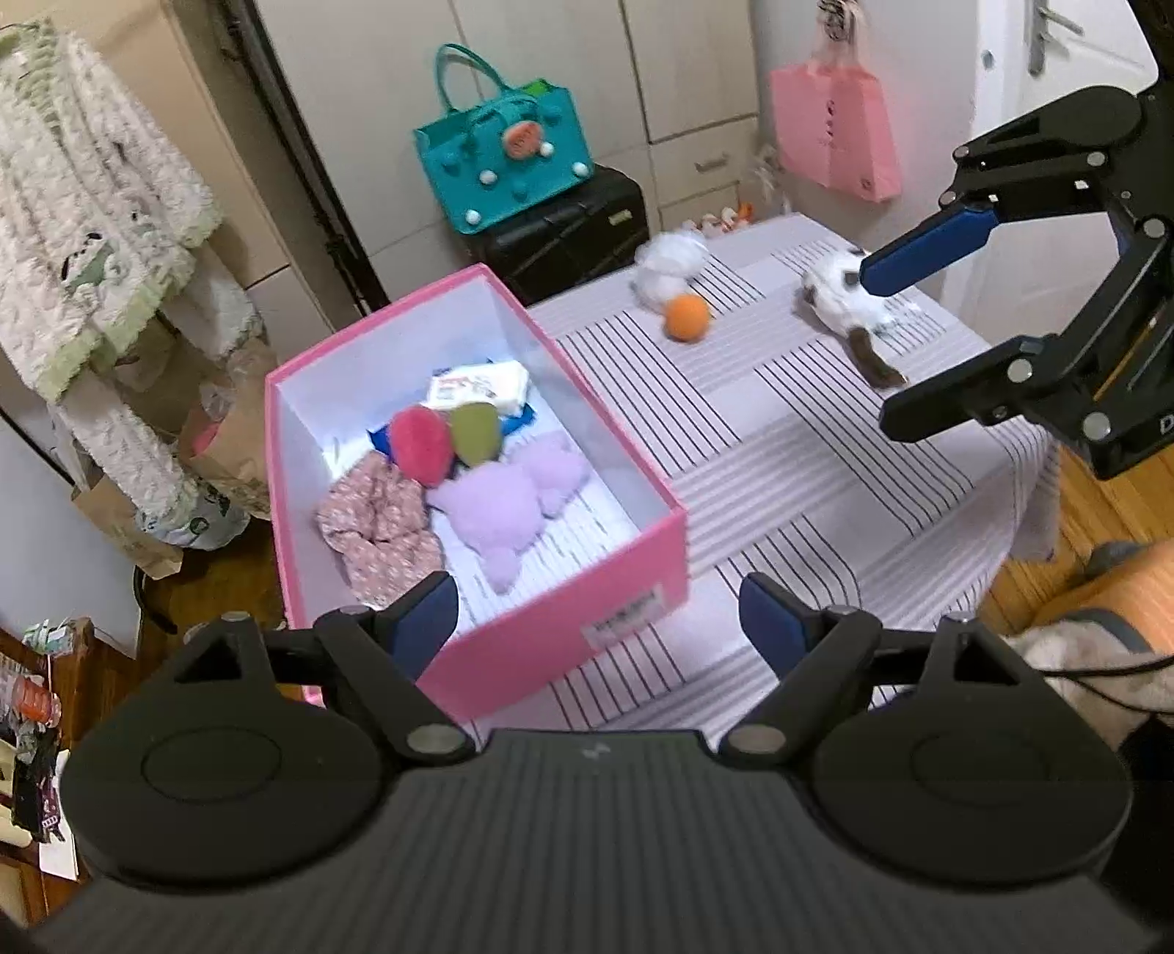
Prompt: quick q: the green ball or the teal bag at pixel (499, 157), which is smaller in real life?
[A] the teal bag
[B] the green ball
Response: [B] the green ball

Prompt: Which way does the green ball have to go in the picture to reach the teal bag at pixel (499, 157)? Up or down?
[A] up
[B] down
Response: [A] up

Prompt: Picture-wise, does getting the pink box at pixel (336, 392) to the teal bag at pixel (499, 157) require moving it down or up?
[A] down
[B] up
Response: [B] up

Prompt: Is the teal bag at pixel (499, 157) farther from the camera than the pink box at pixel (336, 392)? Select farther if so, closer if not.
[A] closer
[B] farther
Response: [B] farther

